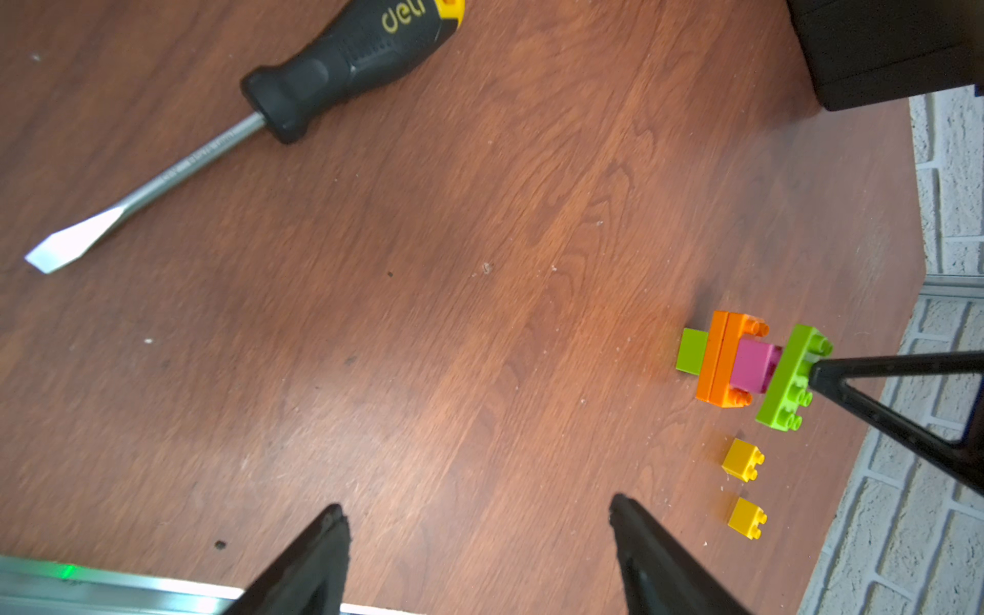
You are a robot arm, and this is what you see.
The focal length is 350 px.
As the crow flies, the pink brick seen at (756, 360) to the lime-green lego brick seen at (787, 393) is 1.0in.
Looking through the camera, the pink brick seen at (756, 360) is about 9.5in away.
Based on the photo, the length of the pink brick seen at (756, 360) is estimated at 1.3in.
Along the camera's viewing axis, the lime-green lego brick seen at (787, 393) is 9.1in out.
